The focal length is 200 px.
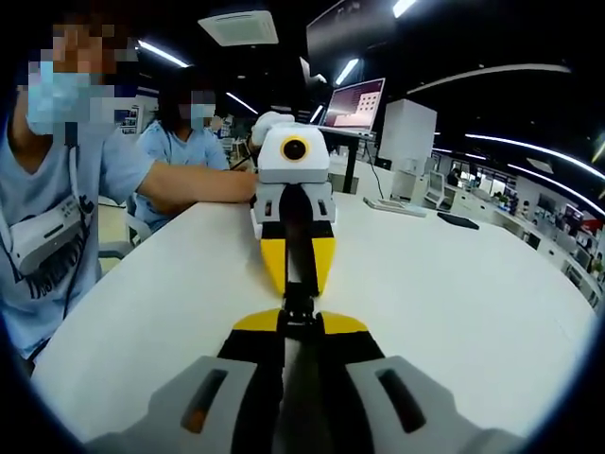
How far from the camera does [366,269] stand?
20.0 centimetres

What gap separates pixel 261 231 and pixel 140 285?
0.123 m

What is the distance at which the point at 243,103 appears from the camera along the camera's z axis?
507.4 centimetres

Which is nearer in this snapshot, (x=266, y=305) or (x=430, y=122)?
(x=266, y=305)

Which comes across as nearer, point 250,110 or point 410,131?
point 410,131

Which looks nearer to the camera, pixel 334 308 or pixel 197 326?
pixel 197 326

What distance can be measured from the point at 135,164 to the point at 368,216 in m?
0.462

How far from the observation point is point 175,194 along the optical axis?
1.005 feet

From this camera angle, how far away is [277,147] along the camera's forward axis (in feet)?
0.607

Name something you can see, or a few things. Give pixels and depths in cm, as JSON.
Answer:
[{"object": "lit monitor", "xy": [354, 104], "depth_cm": 68.6}, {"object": "buckle", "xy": [298, 305], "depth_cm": 13.3}]

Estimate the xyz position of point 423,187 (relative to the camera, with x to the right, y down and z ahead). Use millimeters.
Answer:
(2286, -708, 3229)

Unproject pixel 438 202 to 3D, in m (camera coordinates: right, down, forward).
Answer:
(2.268, -0.372, 2.754)

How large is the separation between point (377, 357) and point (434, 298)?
0.454 ft

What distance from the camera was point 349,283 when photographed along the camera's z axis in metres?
0.175

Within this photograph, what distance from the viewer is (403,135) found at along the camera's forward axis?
4.013m

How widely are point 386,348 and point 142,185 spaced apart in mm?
427

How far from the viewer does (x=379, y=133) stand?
4.928 m

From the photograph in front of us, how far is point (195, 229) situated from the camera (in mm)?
230
